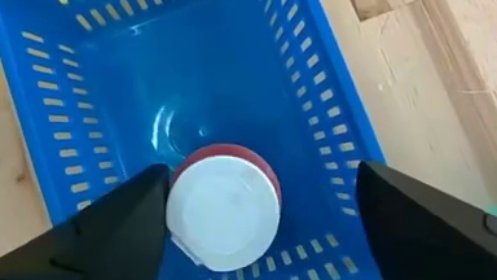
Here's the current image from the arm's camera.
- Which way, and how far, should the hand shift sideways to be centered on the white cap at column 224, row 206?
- left by 1.3 cm
